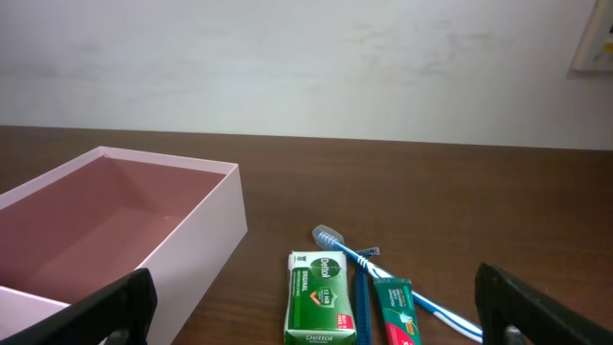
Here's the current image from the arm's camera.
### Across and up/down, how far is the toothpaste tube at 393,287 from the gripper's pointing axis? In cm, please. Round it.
The in-plane displacement from the gripper axis to the toothpaste tube at 393,287 amounts to 8 centimeters right and 14 centimeters down.

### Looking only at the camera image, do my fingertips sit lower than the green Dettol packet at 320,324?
No.

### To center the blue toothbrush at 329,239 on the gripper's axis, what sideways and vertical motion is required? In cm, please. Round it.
The sideways and vertical offset from the gripper's axis to the blue toothbrush at 329,239 is 3 centimeters right and 13 centimeters down.

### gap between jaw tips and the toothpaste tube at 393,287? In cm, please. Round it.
approx 21 centimeters

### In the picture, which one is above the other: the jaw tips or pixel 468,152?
Pixel 468,152 appears above the jaw tips in the picture.

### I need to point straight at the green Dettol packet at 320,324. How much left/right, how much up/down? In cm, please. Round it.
That's 1 centimeter to the right and 13 centimeters down.

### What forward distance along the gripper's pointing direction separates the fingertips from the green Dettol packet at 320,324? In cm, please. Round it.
Approximately 9 centimeters.

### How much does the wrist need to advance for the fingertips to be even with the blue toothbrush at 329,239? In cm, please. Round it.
Something like 20 centimeters.

